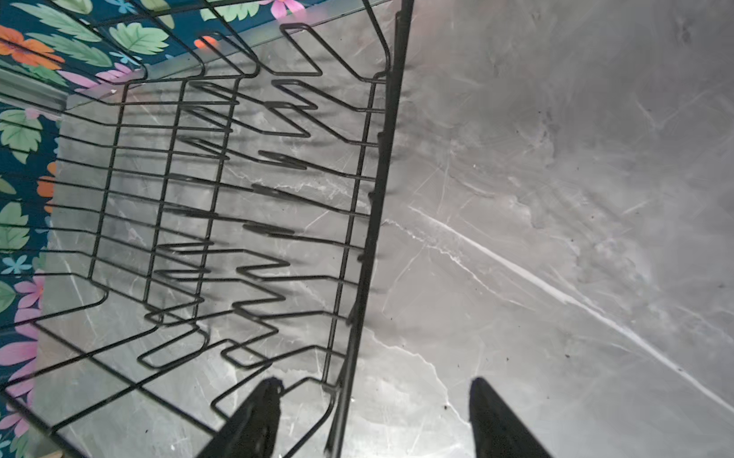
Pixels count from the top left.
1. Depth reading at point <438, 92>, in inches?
9.2 in
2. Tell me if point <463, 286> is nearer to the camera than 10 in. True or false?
true
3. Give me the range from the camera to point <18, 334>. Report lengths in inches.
17.3 in
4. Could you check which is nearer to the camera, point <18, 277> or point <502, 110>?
point <502, 110>
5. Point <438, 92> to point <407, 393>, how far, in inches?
8.6 in
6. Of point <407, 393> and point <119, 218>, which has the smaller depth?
point <407, 393>
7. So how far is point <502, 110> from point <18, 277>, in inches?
26.3 in
